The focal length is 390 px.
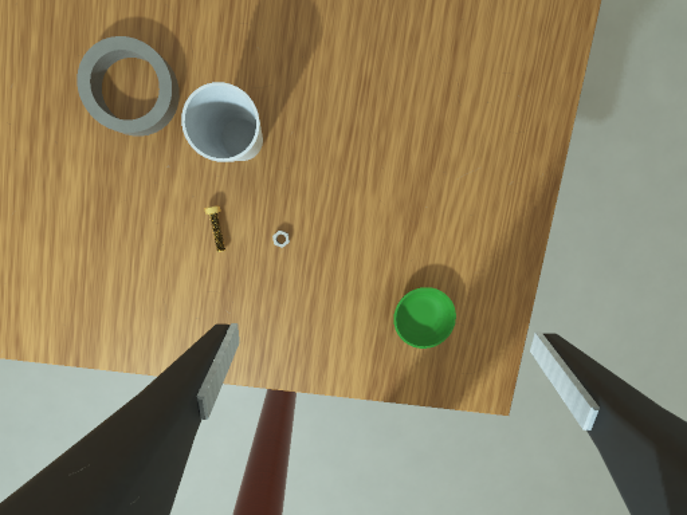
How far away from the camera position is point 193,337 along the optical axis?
512 mm

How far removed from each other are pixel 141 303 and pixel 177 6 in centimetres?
36.3

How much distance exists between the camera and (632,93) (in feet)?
4.36

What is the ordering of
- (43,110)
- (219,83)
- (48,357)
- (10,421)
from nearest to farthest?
(219,83), (43,110), (48,357), (10,421)

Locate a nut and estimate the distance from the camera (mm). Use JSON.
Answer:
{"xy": [277, 242], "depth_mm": 492}

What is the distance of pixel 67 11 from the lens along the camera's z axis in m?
0.45

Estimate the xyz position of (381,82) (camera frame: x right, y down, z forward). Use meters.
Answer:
(0.047, -0.216, 0.482)

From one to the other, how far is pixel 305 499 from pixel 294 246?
1342 mm

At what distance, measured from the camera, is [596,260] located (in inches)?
55.39

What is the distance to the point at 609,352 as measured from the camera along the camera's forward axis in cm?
146.1

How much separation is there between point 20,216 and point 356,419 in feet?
4.06

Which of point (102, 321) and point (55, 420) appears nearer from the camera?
point (102, 321)

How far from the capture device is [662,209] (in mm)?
1395

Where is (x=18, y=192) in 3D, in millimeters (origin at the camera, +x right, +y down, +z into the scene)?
(-395, -79, 474)

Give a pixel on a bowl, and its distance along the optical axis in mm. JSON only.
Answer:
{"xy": [424, 318], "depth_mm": 524}

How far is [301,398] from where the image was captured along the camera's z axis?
55.58 inches

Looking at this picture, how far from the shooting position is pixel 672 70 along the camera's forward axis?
132.7 centimetres

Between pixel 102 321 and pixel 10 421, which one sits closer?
pixel 102 321

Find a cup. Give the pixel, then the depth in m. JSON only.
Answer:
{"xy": [222, 124], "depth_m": 0.462}

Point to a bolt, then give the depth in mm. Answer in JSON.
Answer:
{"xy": [215, 227], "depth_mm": 480}

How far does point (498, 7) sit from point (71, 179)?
1.845ft
